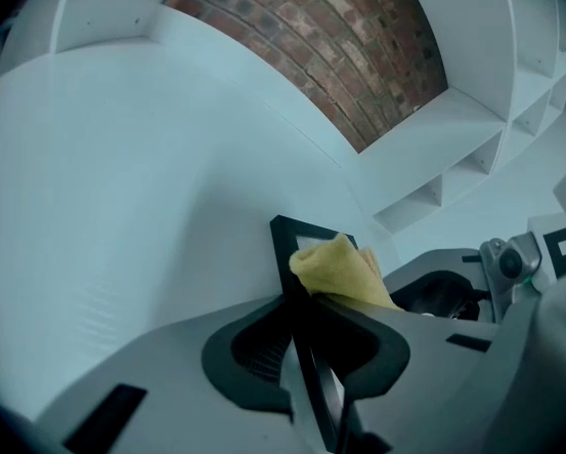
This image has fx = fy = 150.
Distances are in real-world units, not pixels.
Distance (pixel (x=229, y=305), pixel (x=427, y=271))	13.6cm
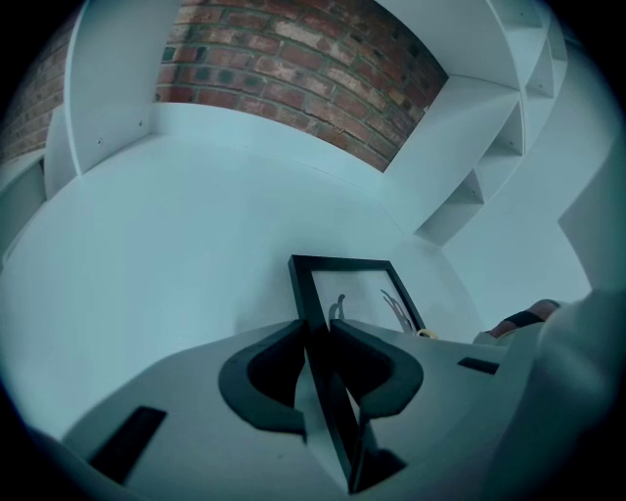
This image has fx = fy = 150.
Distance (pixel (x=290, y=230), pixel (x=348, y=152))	44.5cm
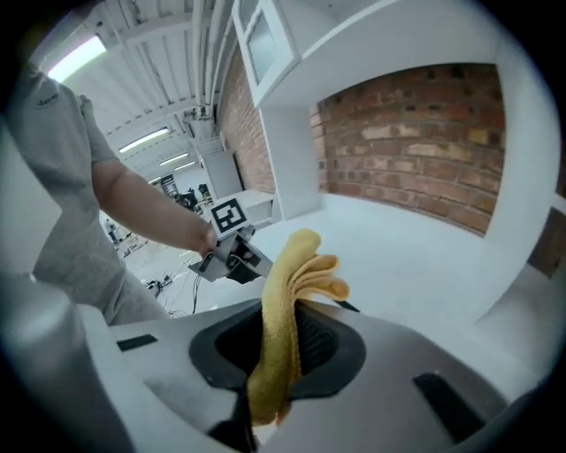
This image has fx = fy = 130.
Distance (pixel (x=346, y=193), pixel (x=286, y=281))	65.0cm
